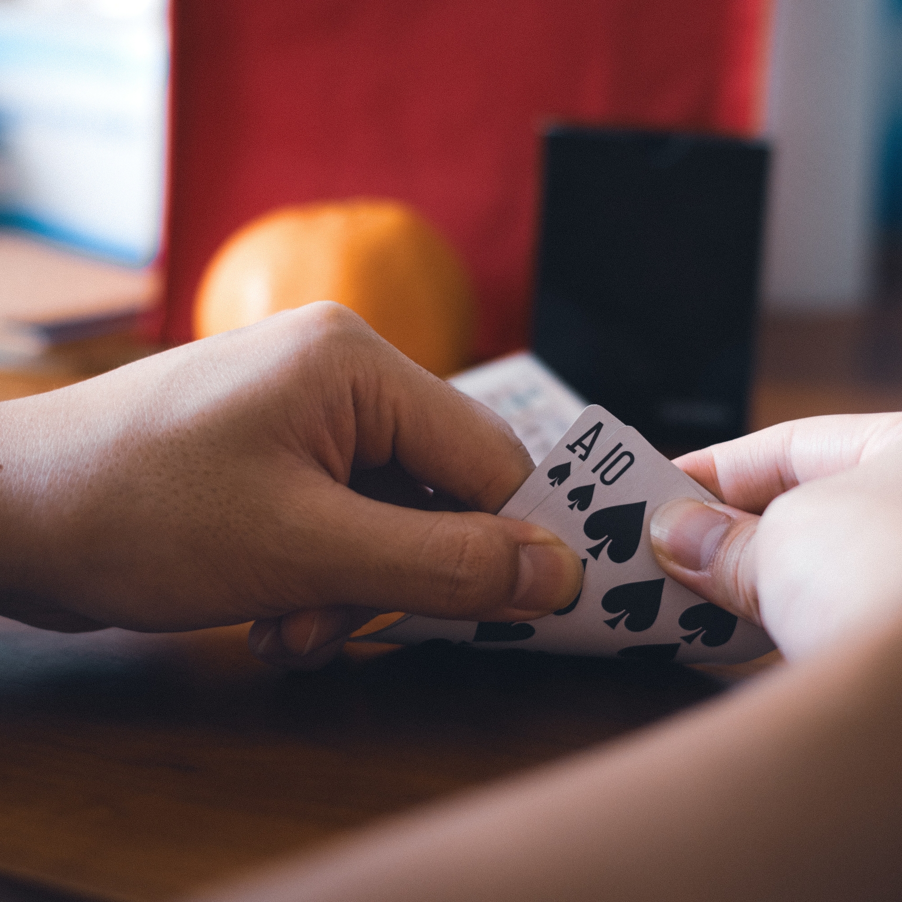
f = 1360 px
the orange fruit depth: 0.367 metres
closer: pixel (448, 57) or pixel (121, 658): Pixel (121, 658)
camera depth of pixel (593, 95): 0.438 metres
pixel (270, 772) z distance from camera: 0.198 metres
